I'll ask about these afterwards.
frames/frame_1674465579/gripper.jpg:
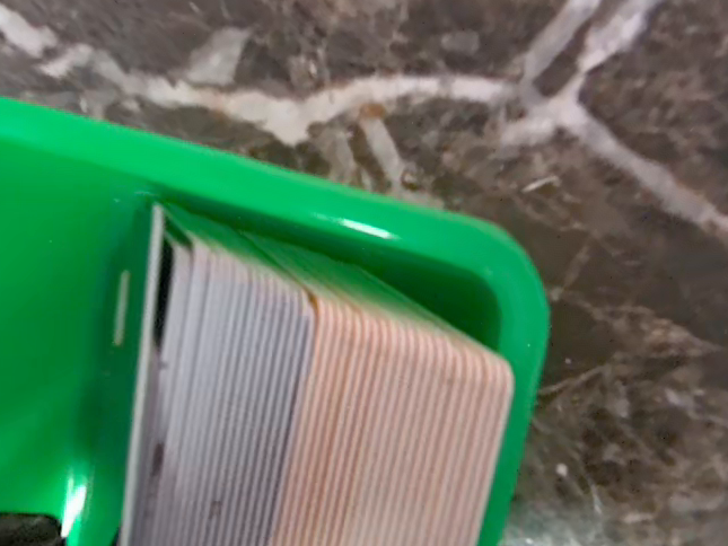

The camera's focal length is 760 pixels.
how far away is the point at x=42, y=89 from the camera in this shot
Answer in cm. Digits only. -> 15.1
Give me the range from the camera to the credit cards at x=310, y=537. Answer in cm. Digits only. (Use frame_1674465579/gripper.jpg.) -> 9.2
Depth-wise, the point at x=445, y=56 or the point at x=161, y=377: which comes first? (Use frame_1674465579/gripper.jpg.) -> point at x=161, y=377
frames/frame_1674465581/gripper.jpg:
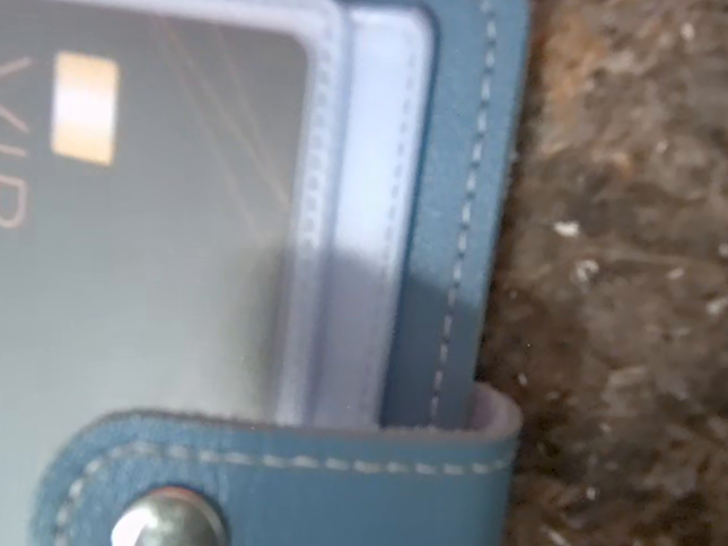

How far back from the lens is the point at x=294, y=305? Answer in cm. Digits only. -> 8.4
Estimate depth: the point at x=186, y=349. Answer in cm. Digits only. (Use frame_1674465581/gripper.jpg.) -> 9.0
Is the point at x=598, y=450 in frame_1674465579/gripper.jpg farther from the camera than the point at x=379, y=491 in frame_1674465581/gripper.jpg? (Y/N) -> Y
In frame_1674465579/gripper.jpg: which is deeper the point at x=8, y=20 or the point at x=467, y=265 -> point at x=8, y=20
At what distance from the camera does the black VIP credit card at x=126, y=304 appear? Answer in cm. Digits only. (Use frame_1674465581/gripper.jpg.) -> 9.2
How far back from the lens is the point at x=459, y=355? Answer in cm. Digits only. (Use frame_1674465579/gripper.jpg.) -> 8.6
